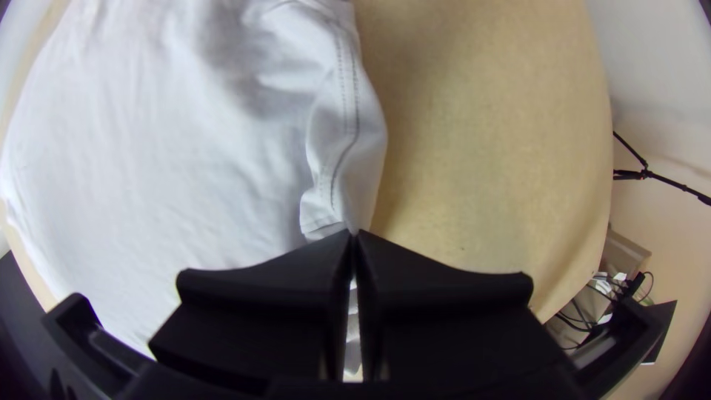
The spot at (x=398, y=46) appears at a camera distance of 154 mm.
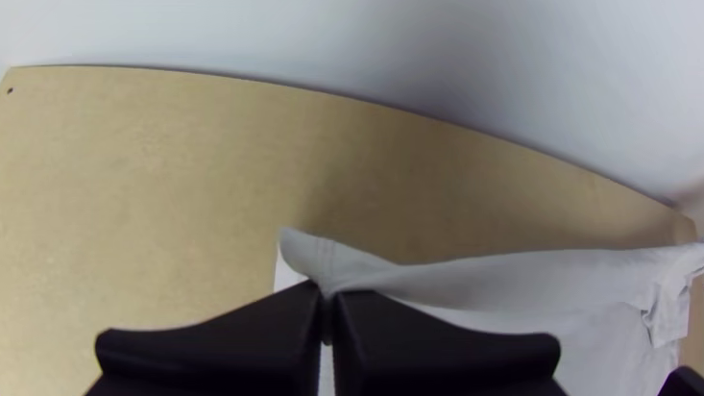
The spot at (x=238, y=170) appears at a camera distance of 189 mm.
